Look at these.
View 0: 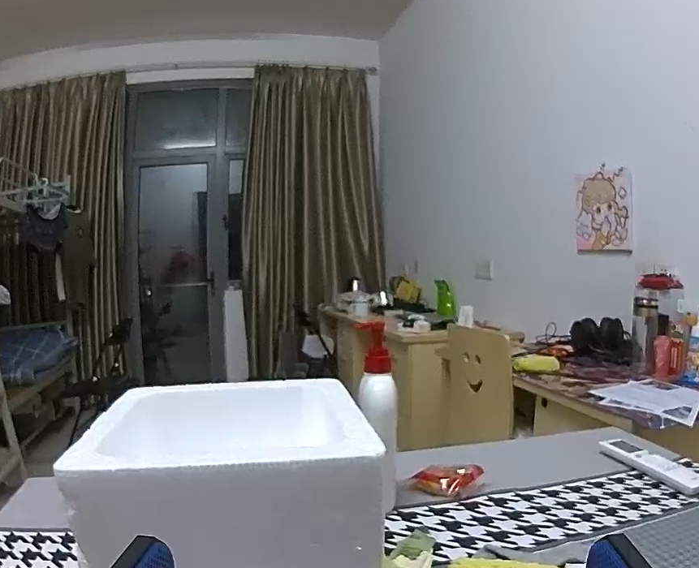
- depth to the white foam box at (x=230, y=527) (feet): 0.7
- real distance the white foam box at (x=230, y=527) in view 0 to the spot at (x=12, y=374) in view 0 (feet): 10.2
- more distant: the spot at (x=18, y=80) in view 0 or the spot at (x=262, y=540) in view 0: spot at (x=18, y=80) in view 0
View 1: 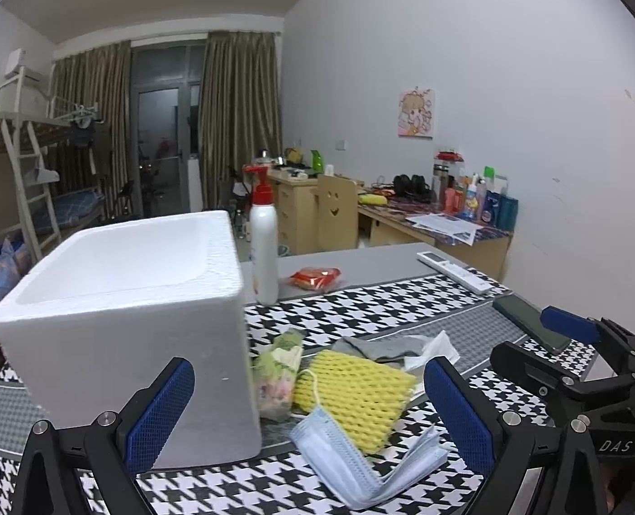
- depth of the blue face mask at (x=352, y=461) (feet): 0.5
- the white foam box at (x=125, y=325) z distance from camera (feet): 0.4
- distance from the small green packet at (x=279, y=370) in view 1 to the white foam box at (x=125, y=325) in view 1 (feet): 0.5
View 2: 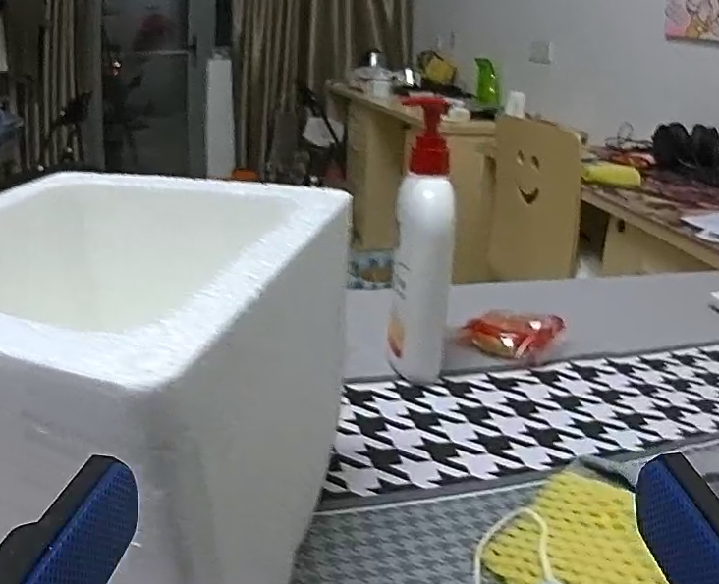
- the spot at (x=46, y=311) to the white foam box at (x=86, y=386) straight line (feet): 0.6
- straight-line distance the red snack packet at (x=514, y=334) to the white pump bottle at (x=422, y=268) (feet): 0.4
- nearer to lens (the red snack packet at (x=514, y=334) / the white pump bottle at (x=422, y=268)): white pump bottle
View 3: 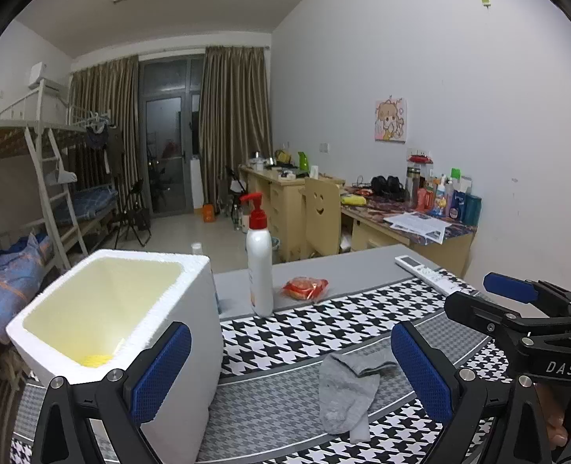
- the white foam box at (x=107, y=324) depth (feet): 0.8
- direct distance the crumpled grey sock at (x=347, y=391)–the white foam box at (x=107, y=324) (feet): 1.0
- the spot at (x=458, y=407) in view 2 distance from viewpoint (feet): 1.3
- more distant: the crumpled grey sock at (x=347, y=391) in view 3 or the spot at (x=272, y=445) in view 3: crumpled grey sock at (x=347, y=391) in view 3
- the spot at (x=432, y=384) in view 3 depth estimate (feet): 0.2
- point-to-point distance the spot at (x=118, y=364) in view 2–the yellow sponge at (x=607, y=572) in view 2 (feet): 0.7
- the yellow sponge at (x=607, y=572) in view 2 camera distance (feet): 0.7
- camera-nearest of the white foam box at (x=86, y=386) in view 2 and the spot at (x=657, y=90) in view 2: white foam box at (x=86, y=386) in view 2
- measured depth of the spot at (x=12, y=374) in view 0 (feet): 8.4
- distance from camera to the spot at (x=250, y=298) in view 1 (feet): 1.4
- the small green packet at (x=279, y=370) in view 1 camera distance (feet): 0.8
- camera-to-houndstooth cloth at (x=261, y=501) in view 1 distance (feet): 0.5
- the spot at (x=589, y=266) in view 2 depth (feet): 4.0
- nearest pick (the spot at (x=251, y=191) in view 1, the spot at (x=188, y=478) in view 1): spot at (x=188, y=478) in view 1
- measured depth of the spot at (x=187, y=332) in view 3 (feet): 0.3
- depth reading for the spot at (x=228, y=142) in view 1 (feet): 11.1
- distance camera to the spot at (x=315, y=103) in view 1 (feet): 8.5
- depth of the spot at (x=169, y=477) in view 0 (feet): 0.7
